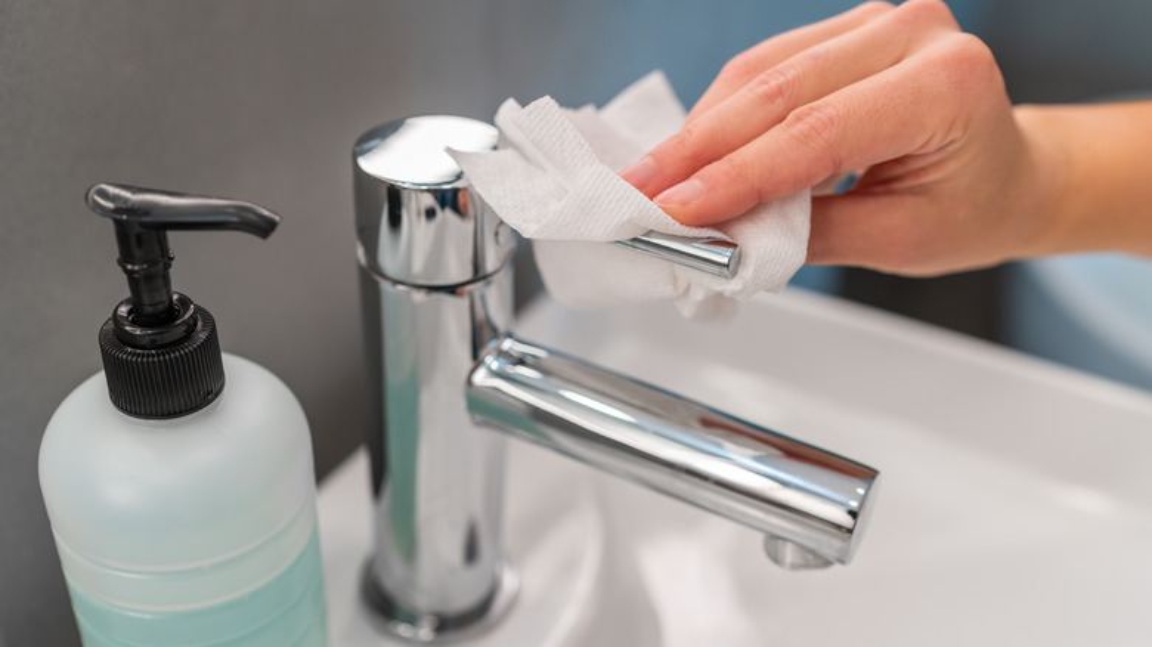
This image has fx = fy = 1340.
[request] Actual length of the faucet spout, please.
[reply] Tip to tip, the faucet spout measures about 12.4 cm.
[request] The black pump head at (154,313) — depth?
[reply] The black pump head at (154,313) appears at a camera distance of 34.4 cm.
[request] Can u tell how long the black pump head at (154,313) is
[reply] From one end to the other, the black pump head at (154,313) is roughly 5.7 cm.
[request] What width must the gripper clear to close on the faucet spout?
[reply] The breadth of the faucet spout is about 2.7 cm.
